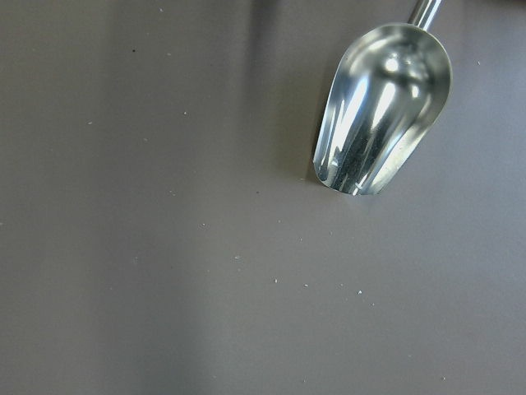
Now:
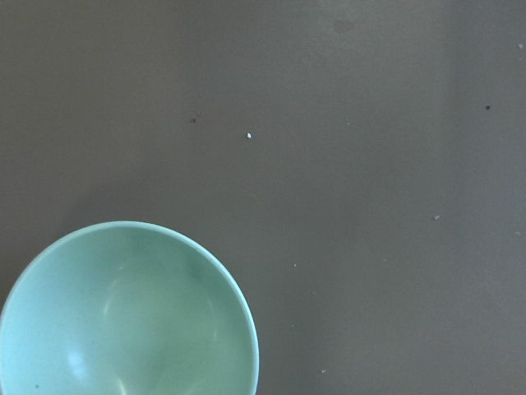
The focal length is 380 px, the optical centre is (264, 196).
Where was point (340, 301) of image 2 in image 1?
[17, 176]
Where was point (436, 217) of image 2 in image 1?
[90, 123]
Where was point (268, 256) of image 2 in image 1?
out of view
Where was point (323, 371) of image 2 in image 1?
[1, 225]
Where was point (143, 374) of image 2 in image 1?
out of view
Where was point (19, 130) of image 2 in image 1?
out of view
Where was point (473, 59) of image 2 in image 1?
[125, 14]
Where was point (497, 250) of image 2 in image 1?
[130, 149]
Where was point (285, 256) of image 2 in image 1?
out of view
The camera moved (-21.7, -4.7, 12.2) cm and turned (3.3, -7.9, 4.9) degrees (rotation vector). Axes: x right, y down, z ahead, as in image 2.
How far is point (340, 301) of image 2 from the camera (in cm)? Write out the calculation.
In image 1: (17, 176)
Lens distortion: small
Corrected for the turn = (17, 176) rotated by (-3.3, 7.9, -4.9) degrees = (86, 216)
Parallax in x = 86 - 340 = -254 px
Pixels from centre = 86 - 264 = -178 px
Depth = (focal length * move right - pixels from centre * move ahead) / parallax = (380 * (-21.7) - (-178) * 12.2) / (-254) = (-8246 - (-2171.6)) / (-254) = -6074.4 / (-254) = 23.9 cm
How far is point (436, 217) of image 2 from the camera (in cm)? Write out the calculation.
In image 1: (90, 123)
Lens distortion: small
Corrected for the turn = (90, 123) rotated by (-3.3, 7.9, -4.9) degrees = (147, 161)
Parallax in x = 147 - 436 = -289 px
Pixels from centre = 147 - 264 = -117 px
Depth = (focal length * move right - pixels from centre * move ahead) / parallax = (380 * (-21.7) - (-117) * 12.2) / (-289) = (-8246 - (-1427.4)) / (-289) = -6818.6 / (-289) = 23.6 cm
